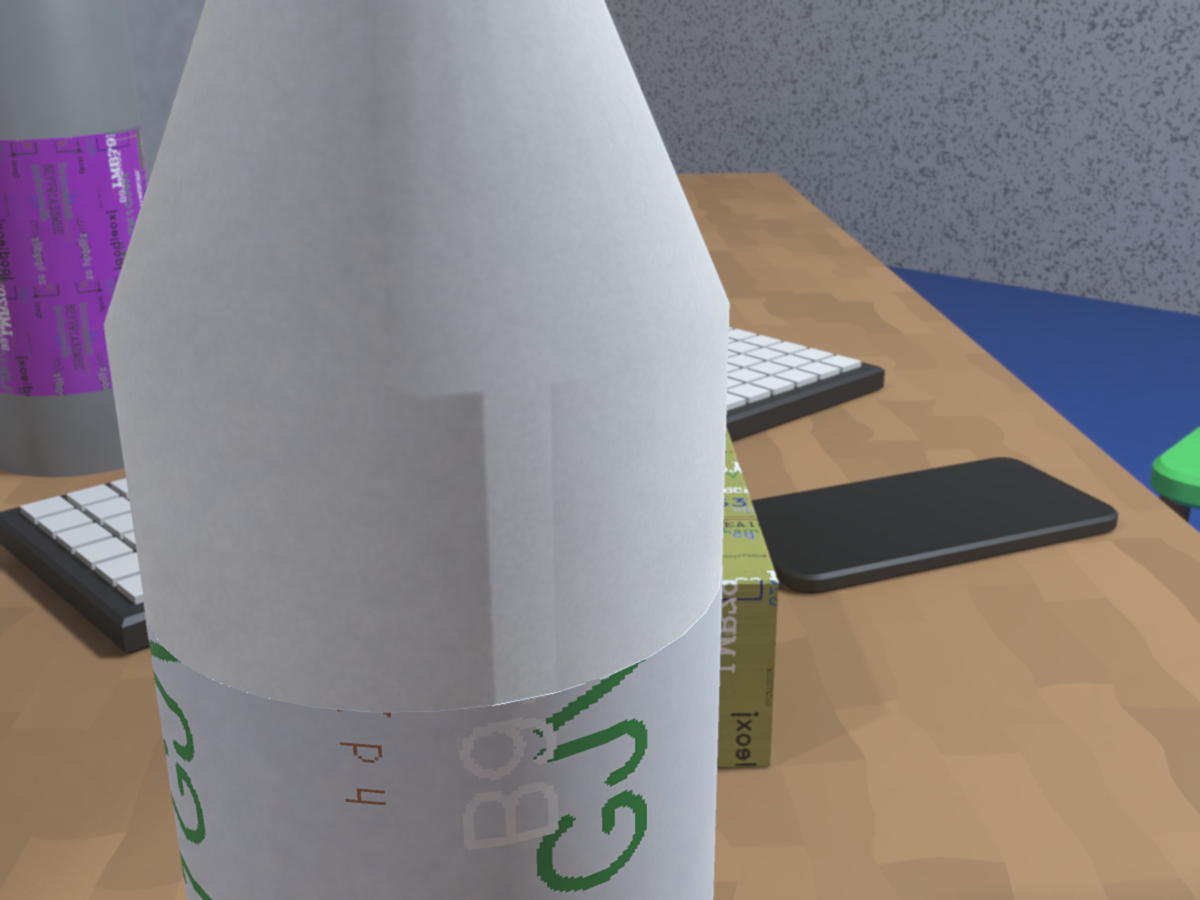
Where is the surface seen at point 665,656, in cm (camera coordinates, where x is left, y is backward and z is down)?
(-0.8, -15.4, 2.4)

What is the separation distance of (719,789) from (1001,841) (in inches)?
3.09

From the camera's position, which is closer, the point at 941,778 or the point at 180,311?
the point at 180,311

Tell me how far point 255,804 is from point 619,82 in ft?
0.302

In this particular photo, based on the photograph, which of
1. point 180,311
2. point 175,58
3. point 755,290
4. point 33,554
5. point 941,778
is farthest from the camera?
point 175,58

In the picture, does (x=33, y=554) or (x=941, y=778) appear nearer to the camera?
(x=941, y=778)

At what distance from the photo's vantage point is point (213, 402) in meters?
0.133

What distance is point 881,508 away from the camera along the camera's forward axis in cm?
55.0

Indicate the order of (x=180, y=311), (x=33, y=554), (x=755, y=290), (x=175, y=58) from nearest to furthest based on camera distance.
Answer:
(x=180, y=311) → (x=33, y=554) → (x=755, y=290) → (x=175, y=58)

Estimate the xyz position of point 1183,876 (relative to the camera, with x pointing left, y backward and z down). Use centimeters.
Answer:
(-15.3, -34.2, 11.2)

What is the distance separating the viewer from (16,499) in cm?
58.7

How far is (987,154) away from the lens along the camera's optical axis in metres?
3.732

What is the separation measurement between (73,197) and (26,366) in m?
0.081

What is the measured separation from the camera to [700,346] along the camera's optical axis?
14.7 centimetres

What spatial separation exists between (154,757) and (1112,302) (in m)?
3.588

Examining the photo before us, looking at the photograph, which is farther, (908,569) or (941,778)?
(908,569)

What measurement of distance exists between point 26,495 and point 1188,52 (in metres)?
3.388

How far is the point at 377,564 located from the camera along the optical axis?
13.5 centimetres

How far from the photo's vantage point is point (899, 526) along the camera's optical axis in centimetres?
53.2

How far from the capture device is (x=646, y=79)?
4.473m

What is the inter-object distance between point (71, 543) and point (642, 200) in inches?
16.51

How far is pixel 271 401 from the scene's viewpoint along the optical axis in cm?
13.0

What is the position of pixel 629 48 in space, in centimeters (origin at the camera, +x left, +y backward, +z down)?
(-10.1, -448.6, -137.9)
